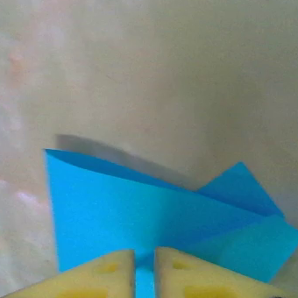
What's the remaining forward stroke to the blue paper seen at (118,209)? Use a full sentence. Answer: Ignoring sideways offset, the blue paper seen at (118,209) is ahead of the fingertips along the approach axis by 1.6 centimeters.
